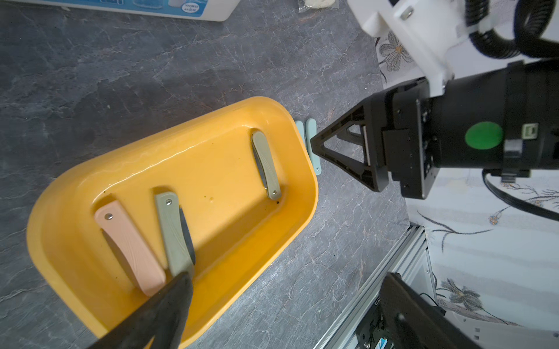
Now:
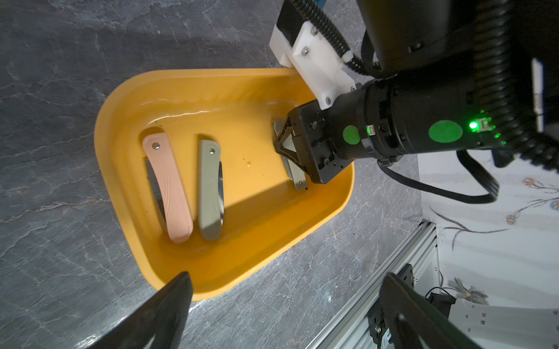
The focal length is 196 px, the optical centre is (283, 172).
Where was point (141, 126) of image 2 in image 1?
[96, 201]
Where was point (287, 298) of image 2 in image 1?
[266, 333]
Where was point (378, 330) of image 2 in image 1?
[367, 346]
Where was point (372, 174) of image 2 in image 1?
[349, 193]
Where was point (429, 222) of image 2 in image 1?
[417, 226]
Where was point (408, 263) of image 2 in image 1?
[396, 273]
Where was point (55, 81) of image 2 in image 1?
[5, 177]
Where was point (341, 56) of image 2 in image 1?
moved
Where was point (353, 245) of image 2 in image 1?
[334, 267]
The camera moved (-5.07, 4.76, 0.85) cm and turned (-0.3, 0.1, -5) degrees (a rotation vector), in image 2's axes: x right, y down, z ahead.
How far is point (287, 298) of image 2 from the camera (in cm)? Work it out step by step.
Same point in image 1: (266, 333)
Lens distortion: small, but non-square pixels can throw off triangulation
Depth by eye ≈ 28.5 cm
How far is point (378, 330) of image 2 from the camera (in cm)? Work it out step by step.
Same point in image 1: (367, 346)
Lens distortion: small, but non-square pixels can throw off triangulation
Depth by eye ≈ 40.1 cm
